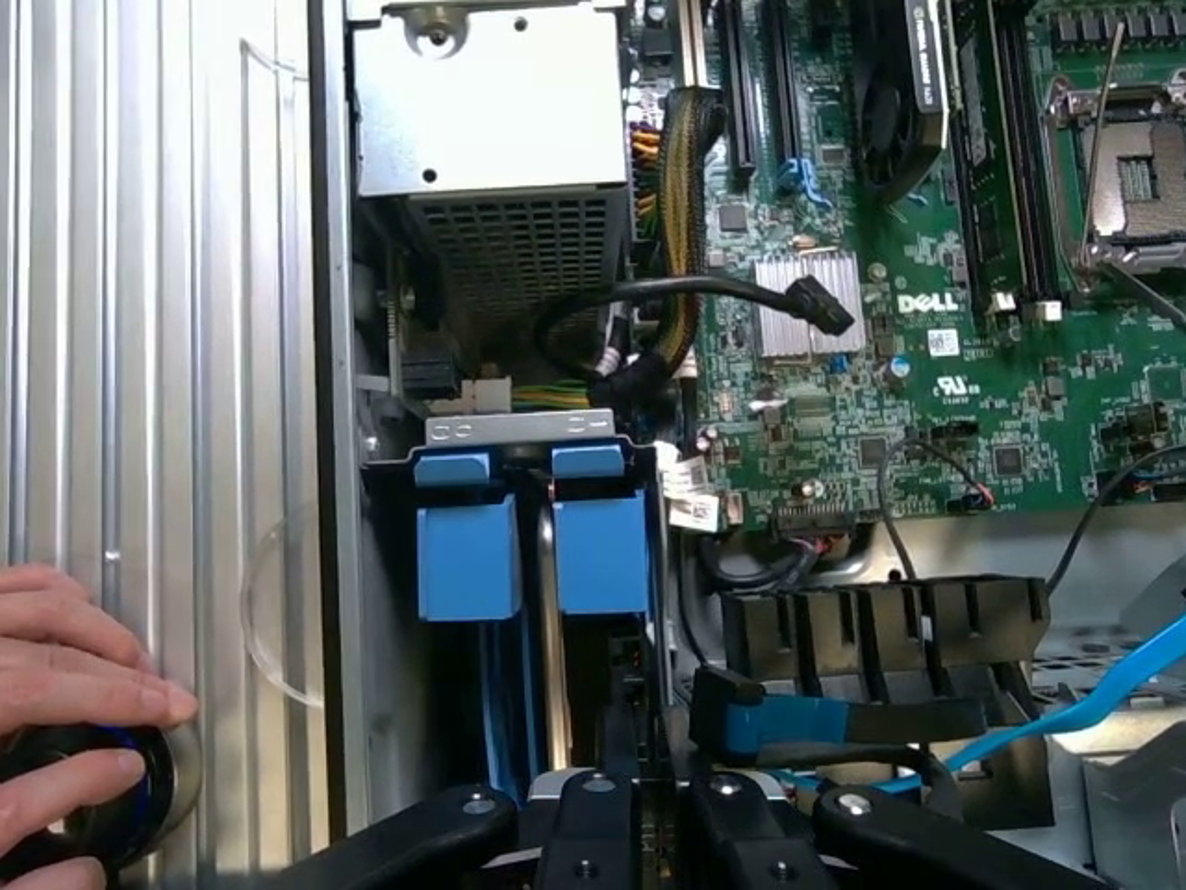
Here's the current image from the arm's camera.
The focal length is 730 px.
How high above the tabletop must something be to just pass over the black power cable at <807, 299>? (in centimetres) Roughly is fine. 9 centimeters
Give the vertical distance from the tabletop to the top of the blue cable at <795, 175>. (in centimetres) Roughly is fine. 3 centimeters
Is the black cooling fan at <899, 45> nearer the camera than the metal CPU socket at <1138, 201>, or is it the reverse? the black cooling fan
